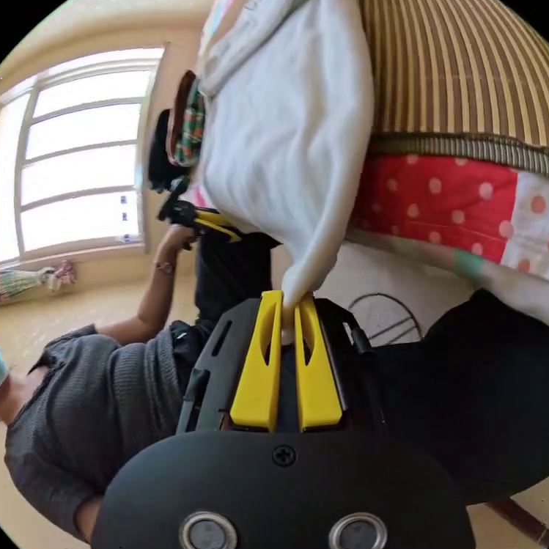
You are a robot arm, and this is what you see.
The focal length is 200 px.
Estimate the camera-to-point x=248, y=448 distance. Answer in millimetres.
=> roughly 41 mm
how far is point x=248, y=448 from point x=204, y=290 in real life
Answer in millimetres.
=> roughly 410 mm
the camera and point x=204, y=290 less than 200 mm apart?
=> no
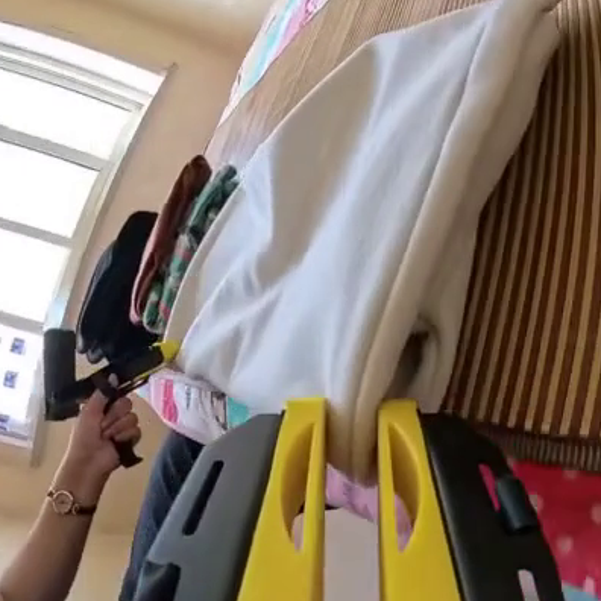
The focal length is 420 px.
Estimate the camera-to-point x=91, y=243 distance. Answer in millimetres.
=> roughly 1548 mm
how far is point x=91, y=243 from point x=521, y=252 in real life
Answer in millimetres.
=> roughly 1652 mm
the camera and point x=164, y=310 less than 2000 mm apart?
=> yes
